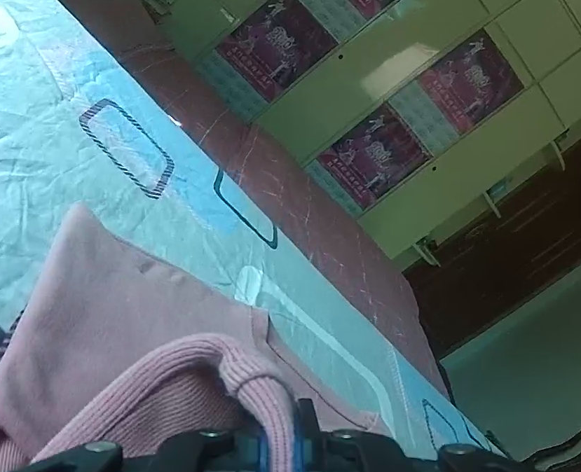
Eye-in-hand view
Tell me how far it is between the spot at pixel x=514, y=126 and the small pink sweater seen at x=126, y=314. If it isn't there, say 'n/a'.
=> 2.62 metres
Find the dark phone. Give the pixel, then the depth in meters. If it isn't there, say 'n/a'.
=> n/a
